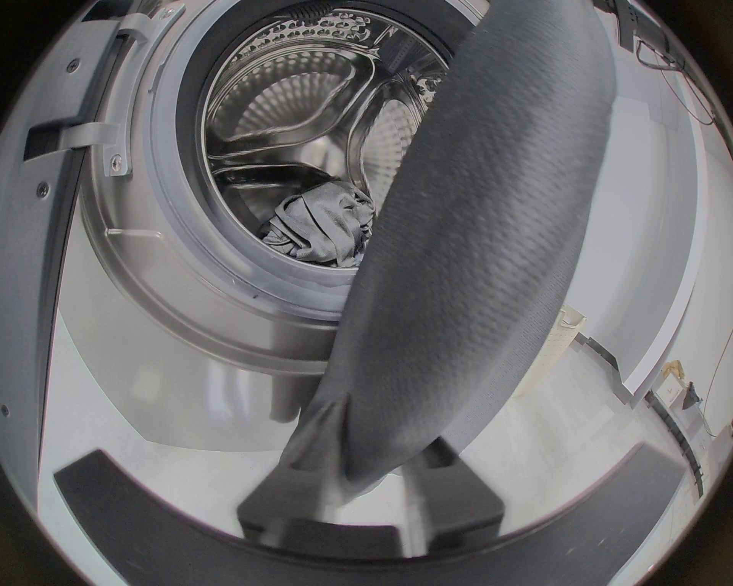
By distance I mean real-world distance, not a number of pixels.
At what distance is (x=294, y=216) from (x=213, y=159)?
245 millimetres

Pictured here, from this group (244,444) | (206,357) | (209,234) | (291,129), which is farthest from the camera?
(291,129)

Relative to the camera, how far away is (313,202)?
0.795 ft

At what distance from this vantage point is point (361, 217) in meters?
0.317

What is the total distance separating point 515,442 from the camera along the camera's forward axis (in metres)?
0.385

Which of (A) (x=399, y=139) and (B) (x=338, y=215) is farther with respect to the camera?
(A) (x=399, y=139)

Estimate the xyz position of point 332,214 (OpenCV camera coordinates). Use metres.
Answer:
(-0.043, -0.098, 0.240)

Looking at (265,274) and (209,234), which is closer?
(209,234)

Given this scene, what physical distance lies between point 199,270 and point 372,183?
0.381 m

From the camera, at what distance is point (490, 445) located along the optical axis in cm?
37.6

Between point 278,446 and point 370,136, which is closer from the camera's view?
point 278,446

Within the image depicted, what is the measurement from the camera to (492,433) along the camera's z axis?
41.0cm

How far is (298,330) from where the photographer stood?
0.522 feet

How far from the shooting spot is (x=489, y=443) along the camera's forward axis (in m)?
0.380

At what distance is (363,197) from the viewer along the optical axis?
12.66 inches

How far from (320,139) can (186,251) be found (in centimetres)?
33.3

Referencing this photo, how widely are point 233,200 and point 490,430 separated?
82.9 cm

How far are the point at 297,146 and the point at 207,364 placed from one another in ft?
1.220

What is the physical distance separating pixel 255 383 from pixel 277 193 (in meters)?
0.339

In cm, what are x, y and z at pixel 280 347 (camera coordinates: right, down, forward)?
(-7.5, 4.9, 16.1)

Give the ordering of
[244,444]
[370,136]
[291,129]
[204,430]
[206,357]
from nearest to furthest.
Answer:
1. [206,357]
2. [204,430]
3. [244,444]
4. [291,129]
5. [370,136]

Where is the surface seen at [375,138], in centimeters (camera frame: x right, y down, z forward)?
(1.9, -32.3, 35.5)

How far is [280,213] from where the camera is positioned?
236mm
